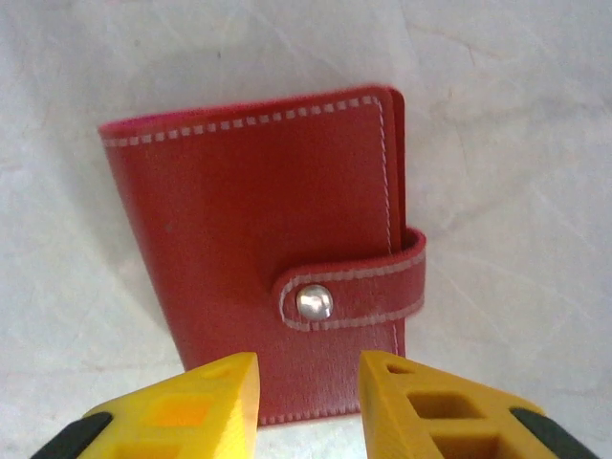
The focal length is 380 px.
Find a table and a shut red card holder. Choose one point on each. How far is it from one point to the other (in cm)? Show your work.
Table: pixel (497, 114), depth: about 10.3 cm
Shut red card holder: pixel (257, 249), depth: about 9.9 cm
Difference across the image: about 7.5 cm
Depth difference = 10.3 - 9.9 = 0.4 cm
Total distance = sqrt(difference across the image^2 + depth difference^2) = sqrt(7.5^2 + 0.4^2) = 7.5 cm
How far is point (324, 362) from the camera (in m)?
0.116
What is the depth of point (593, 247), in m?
0.120
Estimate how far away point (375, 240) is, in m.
0.100
